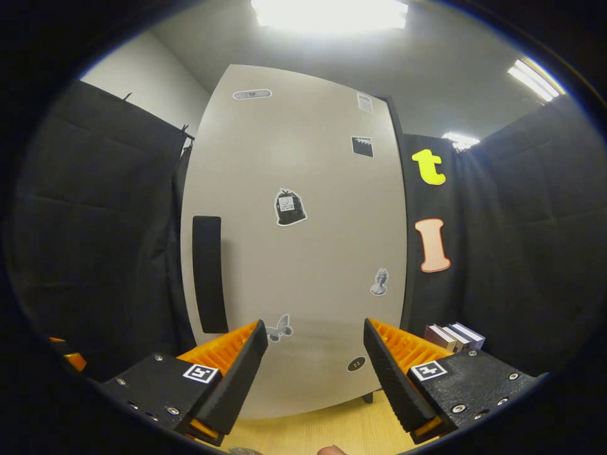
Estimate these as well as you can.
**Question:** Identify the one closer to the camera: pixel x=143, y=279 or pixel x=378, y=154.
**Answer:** pixel x=378, y=154

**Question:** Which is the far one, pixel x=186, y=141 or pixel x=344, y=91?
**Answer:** pixel x=186, y=141

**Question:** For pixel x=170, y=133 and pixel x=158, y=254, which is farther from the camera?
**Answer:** pixel x=170, y=133

